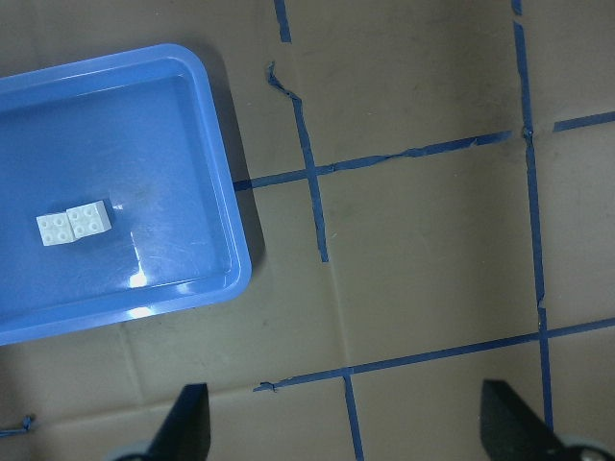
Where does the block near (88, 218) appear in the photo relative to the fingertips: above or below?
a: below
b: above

b

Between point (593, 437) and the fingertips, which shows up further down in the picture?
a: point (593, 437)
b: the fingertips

a

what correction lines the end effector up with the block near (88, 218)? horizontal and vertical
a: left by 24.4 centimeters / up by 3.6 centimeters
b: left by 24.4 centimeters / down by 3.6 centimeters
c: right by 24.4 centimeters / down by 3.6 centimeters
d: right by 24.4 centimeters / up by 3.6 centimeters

a

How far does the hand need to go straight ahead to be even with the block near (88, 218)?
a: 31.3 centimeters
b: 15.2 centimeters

a

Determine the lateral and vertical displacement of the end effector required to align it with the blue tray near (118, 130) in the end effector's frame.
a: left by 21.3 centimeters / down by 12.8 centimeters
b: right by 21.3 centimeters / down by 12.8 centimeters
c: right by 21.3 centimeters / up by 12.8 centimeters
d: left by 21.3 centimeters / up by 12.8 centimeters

d

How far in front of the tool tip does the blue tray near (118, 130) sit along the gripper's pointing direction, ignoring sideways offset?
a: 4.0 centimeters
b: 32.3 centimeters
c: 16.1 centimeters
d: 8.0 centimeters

b

